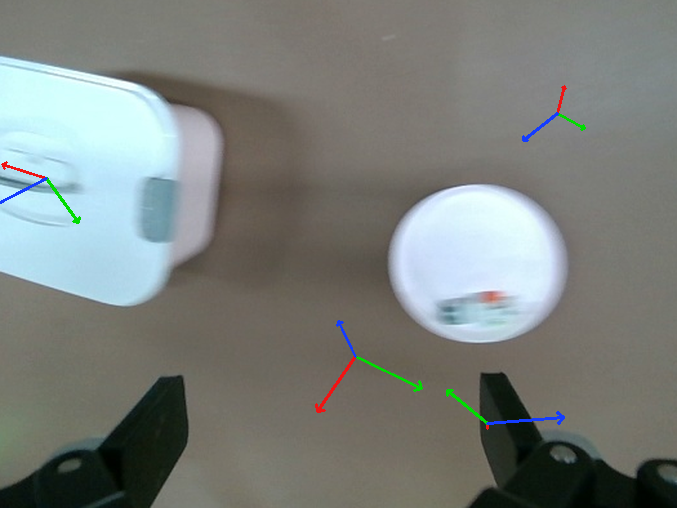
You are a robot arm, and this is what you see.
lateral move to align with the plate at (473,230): Right 13.7cm.
